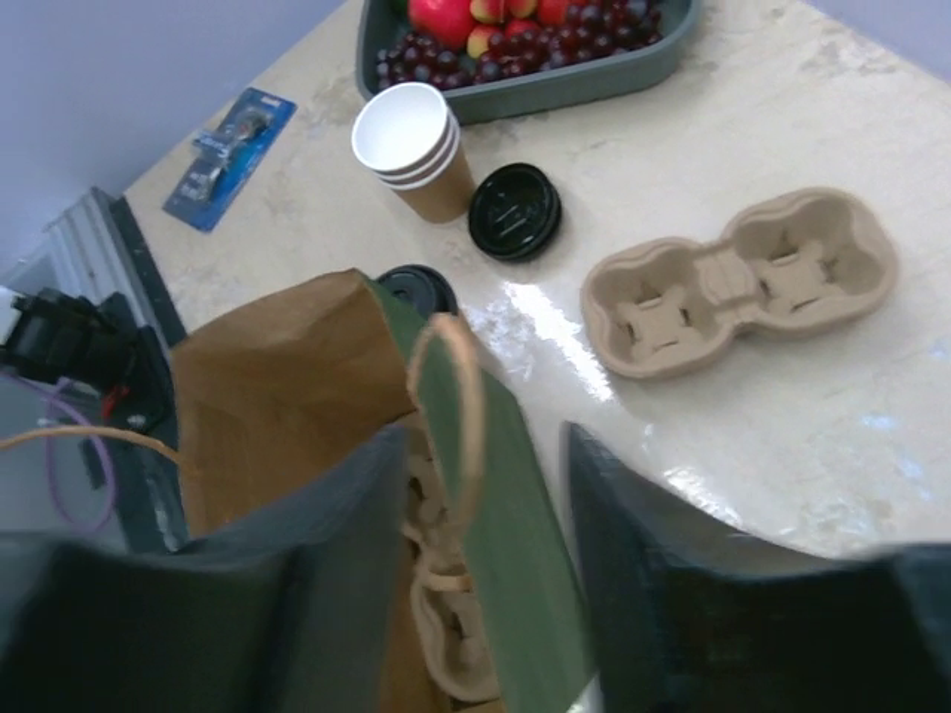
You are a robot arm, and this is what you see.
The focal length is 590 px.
<question>Give me the width of the loose lid at [516, 210], please.</question>
<answer>3 inches</answer>
<question>Quick one: depth of the loose lid at [516, 210]?</question>
<answer>22 inches</answer>
<question>How far back from the lens is the fruit tray at [595, 85]?</question>
<answer>22 inches</answer>
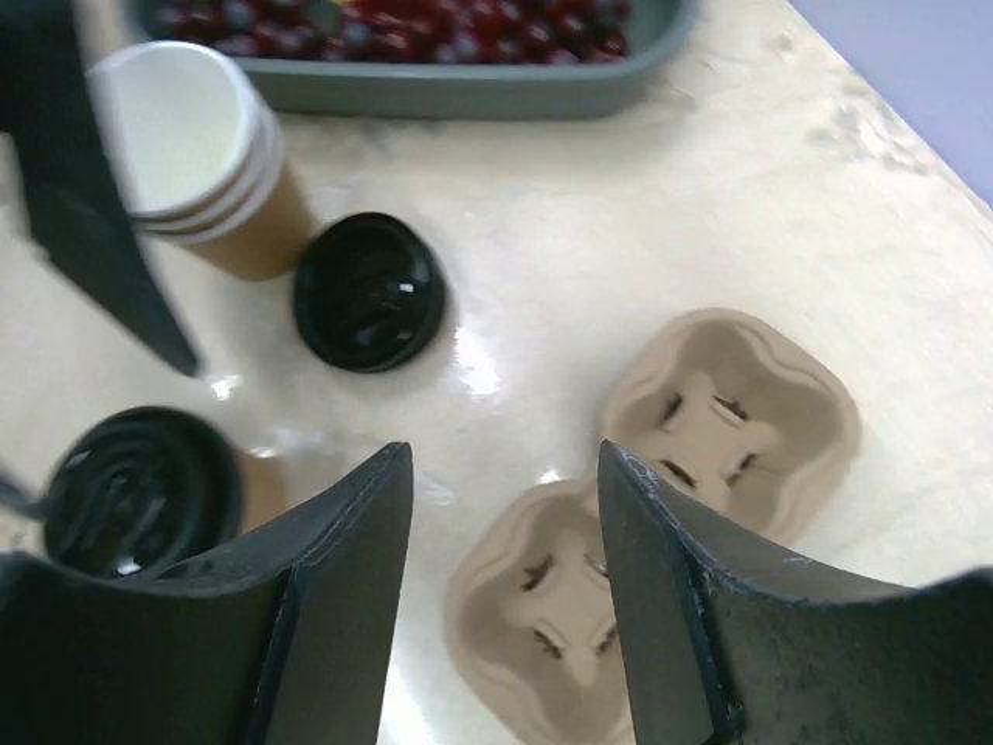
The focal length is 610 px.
<question>Quick one: depth of the loose lid at [370, 289]?</question>
<answer>14 inches</answer>
